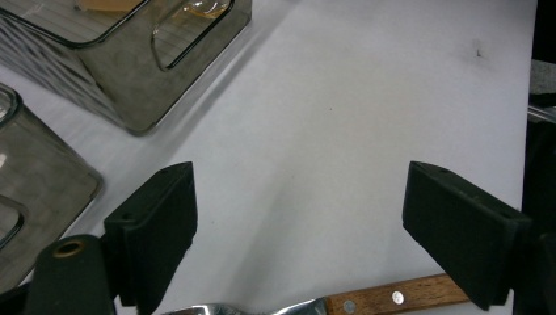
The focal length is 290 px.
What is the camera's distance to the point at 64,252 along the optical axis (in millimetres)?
61

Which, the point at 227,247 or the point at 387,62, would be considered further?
the point at 387,62

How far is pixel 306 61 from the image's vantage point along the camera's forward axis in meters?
0.236

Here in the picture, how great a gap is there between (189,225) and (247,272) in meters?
0.079

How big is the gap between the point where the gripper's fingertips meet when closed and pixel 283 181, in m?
0.071

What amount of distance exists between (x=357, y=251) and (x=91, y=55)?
17.1 centimetres

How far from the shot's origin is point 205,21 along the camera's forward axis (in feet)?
0.806

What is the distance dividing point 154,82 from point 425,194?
15.9 centimetres

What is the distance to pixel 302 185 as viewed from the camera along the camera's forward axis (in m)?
0.184

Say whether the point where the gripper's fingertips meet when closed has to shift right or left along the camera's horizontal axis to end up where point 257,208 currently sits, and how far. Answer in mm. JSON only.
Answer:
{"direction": "left", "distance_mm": 22}

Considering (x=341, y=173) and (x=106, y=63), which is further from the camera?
(x=341, y=173)

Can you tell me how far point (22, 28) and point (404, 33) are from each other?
0.276 m

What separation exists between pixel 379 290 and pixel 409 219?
7.2cm

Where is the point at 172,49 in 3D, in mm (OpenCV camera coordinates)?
(-85, -87, 228)

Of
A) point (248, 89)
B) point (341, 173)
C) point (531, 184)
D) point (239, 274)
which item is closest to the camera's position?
point (239, 274)

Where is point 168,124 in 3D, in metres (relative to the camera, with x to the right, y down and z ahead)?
(-0.076, -0.024, 0.197)

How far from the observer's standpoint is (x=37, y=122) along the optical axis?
0.117m

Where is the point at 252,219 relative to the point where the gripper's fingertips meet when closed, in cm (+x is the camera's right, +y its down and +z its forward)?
(-2.5, 3.0, 5.8)

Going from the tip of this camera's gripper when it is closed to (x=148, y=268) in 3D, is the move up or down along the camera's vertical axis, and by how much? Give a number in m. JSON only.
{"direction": "down", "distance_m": 0.019}

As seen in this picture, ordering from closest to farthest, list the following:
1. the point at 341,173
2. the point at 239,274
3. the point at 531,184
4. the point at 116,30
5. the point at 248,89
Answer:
the point at 116,30
the point at 239,274
the point at 341,173
the point at 248,89
the point at 531,184

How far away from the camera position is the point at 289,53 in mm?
239

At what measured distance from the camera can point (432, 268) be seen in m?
0.165

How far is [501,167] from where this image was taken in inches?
7.94

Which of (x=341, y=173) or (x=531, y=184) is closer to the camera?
(x=341, y=173)

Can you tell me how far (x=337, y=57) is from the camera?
24.1cm

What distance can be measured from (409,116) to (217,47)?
15.8 centimetres

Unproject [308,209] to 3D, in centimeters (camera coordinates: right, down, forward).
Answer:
(1.9, 3.2, 17.7)
